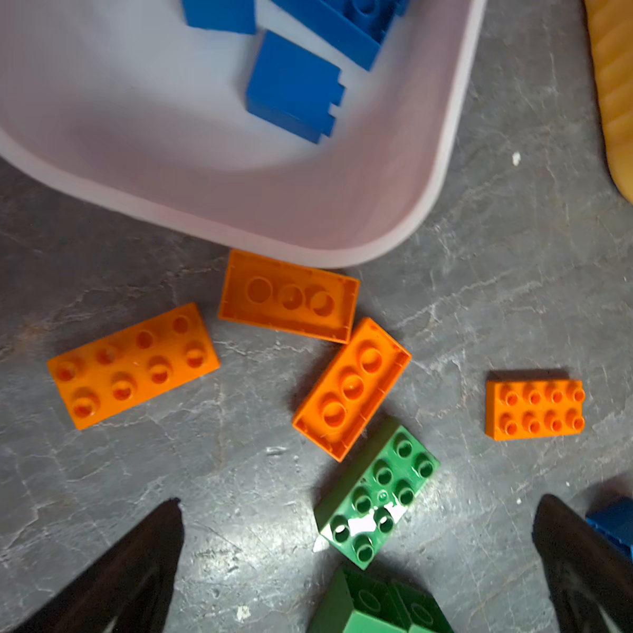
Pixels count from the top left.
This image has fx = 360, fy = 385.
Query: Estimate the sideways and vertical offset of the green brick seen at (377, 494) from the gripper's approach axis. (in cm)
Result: right: 1.1 and down: 7.0
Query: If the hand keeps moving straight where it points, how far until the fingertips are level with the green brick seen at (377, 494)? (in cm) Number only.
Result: 6.3
